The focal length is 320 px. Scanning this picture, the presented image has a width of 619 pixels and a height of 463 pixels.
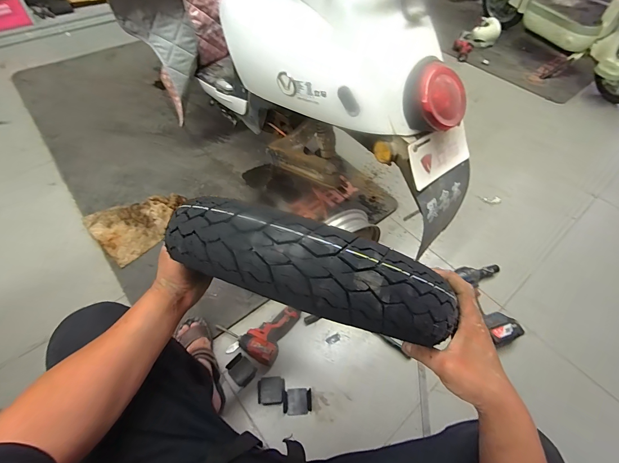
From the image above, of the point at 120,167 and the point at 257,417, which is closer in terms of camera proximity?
the point at 257,417

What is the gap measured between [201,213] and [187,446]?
14.07 inches

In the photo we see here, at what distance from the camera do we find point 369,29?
0.667 metres

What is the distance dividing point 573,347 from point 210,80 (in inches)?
67.78

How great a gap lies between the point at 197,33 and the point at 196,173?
0.523 m

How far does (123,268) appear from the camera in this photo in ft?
3.524

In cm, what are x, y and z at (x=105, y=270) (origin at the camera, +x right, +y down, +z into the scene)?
(-69.3, 13.3, 107.0)

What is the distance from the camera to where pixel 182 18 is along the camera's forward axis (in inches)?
42.96

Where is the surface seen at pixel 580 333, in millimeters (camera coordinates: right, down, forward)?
(1040, 392, 1211)

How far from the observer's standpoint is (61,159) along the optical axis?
1.419 metres

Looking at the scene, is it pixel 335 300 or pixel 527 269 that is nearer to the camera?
pixel 335 300

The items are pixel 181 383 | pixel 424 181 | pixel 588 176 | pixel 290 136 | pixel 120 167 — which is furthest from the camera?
pixel 588 176

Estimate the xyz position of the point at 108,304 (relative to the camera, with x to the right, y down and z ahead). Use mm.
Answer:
(-317, 115, 498)

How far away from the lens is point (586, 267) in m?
1.213

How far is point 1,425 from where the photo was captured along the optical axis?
0.296 meters

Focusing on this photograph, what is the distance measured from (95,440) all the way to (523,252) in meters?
1.428

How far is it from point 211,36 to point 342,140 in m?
0.681

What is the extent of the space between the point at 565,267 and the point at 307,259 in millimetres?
1323

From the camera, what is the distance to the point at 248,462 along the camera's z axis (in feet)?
1.417

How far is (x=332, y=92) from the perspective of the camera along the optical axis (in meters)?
0.723

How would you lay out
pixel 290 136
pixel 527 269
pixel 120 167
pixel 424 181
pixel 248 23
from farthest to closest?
pixel 120 167, pixel 527 269, pixel 290 136, pixel 248 23, pixel 424 181

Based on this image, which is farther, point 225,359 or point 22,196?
point 22,196

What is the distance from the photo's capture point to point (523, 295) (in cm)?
112.6
